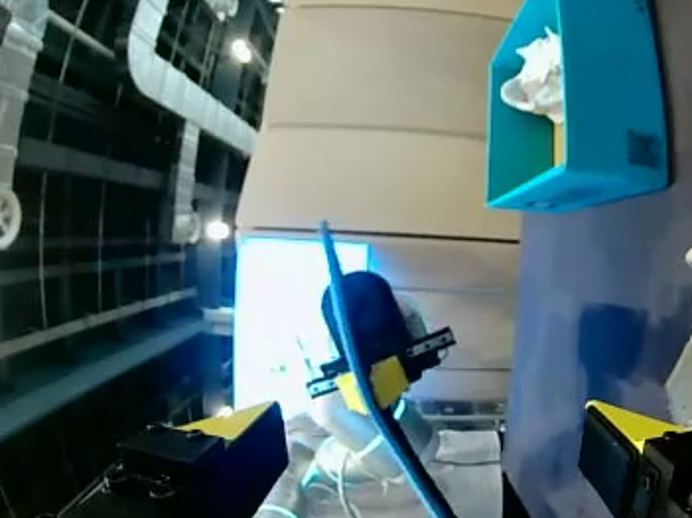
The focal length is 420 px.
**Question:** In terms of distance from the camera, by what margin does the point at (527, 424) exceed the insole at (391, 434)?
a. 0.37 m
b. 0.57 m
**Answer:** b.

**Question:** In terms of distance from the camera, by what margin does the point at (188, 390) exceed the point at (342, 259)?
a. 1.97 m
b. 4.06 m
**Answer:** b.

**Question:** In terms of distance from the camera, by what margin does the point at (391, 2) exceed the point at (683, 233)?
a. 1.86 m
b. 0.95 m
**Answer:** a.

**Question:** distance camera the point at (97, 375)
a. 2.89 m
b. 5.93 m
c. 4.14 m
**Answer:** c.

